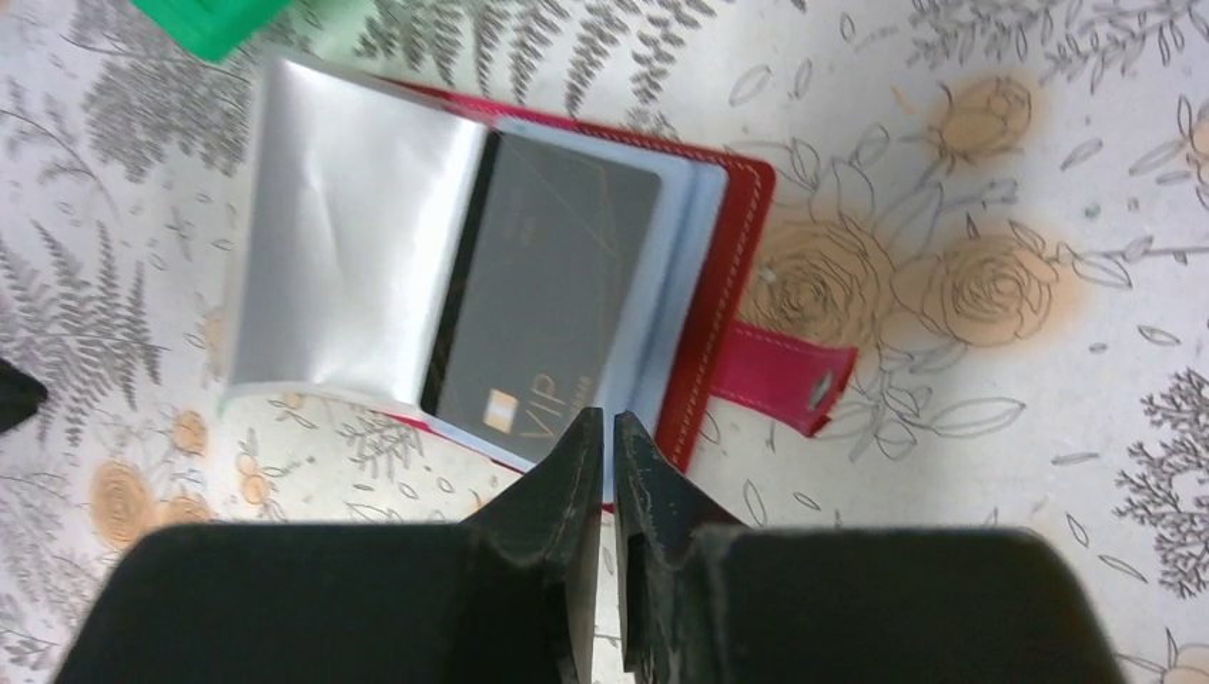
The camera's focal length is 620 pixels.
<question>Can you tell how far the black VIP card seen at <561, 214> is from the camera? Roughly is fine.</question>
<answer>Roughly 17 centimeters</answer>
